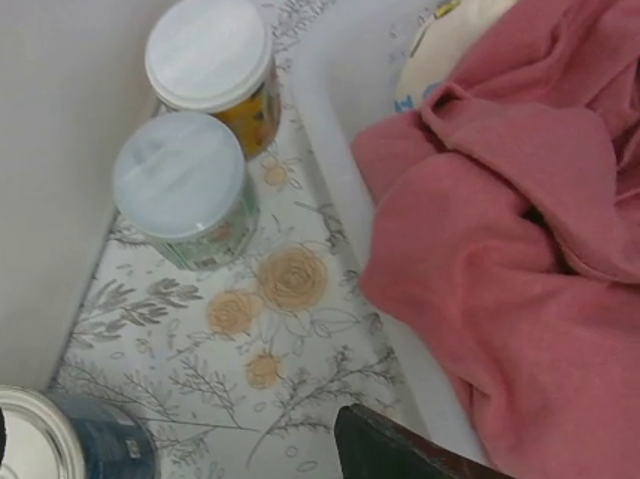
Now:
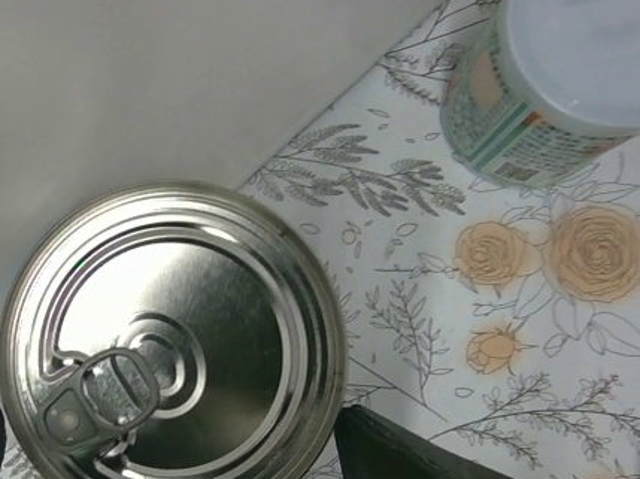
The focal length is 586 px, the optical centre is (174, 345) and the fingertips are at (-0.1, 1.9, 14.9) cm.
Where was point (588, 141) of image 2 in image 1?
[203, 238]
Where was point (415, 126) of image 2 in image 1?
[147, 262]
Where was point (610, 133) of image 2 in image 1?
[209, 230]
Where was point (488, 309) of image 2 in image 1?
[246, 346]
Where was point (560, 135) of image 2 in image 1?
[187, 244]
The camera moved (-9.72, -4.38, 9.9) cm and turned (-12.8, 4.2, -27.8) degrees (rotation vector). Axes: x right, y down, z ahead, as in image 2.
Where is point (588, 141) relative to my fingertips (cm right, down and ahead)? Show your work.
In image 1: (203, 238)
Lens distortion: small
With the camera's turn undone = (203, 238) rotated by (12.8, -4.2, 27.8) degrees = (244, 118)
Parallax in x = 244 - 588 = -344 px
Pixels from centre = 244 - 174 = 70 px
Depth = (focal length * move right - pixels from centre * move ahead) / parallax = (586 * (-9.72) - 70 * 9.9) / (-344) = (-5695.92 - 693) / (-344) = -6388.92 / (-344) = 18.6 cm
Right of the camera: about 13.4 cm
Down from the camera: about -6.6 cm
From the fingertips = (right, down, depth) - fingertips = (13.4, -6.6, 18.6) - (-0.1, 1.9, 14.9) = (13.5, -8.5, 3.7) cm
Between the fingers? no
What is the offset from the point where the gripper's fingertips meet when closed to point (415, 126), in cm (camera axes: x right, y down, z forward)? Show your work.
In image 1: (147, 262)
Lens distortion: small
With the camera's turn undone = (147, 262) rotated by (12.8, -4.2, 27.8) degrees = (180, 112)
Parallax in x = 180 - 415 = -235 px
Pixels from centre = 180 - 174 = 6 px
Depth = (focal length * move right - pixels from centre * move ahead) / parallax = (586 * (-9.72) - 6 * 9.9) / (-235) = (-5695.92 - 59.4) / (-235) = -5755.32 / (-235) = 24.5 cm
Right of the camera: about 10.2 cm
Down from the camera: about -9.3 cm
From the fingertips = (right, down, depth) - fingertips = (10.2, -9.3, 24.5) - (-0.1, 1.9, 14.9) = (10.3, -11.2, 9.6) cm
Between the fingers? no
